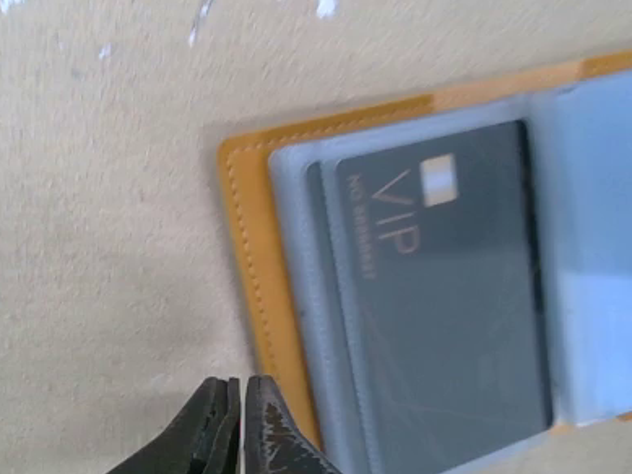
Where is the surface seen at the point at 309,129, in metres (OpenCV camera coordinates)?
(-0.002, -0.026, 0.170)

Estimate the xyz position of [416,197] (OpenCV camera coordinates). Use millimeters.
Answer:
(23, -9, 167)

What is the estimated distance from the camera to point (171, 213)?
16.4 cm

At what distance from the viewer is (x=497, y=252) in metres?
0.18

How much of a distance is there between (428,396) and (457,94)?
3.04 inches

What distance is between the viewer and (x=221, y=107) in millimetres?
165

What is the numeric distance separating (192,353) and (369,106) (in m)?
0.07

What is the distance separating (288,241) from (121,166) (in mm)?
42

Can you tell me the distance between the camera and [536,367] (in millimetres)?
187

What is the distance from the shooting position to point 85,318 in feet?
0.53

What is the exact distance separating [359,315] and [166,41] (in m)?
0.08

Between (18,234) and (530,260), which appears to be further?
(530,260)

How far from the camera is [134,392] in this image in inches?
6.54

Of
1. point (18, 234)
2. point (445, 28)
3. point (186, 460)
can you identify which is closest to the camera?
point (186, 460)

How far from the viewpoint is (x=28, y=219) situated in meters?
0.15

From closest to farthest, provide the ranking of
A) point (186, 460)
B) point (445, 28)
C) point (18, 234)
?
point (186, 460)
point (18, 234)
point (445, 28)

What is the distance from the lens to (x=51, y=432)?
161mm

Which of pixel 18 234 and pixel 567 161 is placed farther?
pixel 567 161

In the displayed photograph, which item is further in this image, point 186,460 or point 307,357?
point 307,357

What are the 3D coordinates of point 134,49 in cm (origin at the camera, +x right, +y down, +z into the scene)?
(-4.1, -4.2, 15.7)

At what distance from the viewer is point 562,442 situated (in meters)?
0.21

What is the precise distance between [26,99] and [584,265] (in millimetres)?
144

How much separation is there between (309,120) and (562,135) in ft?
0.21
